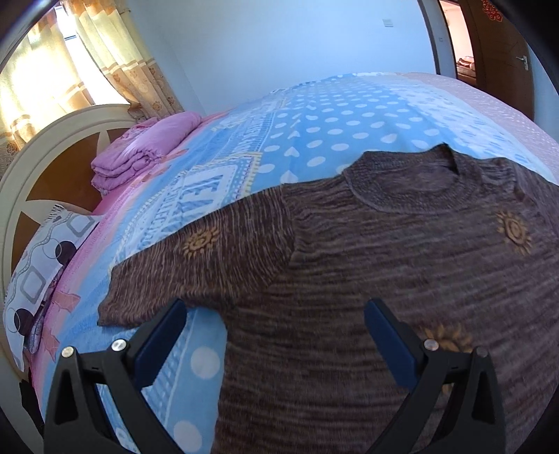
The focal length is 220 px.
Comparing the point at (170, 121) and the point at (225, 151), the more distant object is the point at (170, 121).
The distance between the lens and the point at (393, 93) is 463 mm.
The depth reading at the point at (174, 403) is 130 mm.
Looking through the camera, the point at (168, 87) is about 1274 mm away.
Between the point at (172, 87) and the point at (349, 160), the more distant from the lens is the point at (172, 87).
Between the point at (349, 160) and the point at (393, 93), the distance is 449 mm.
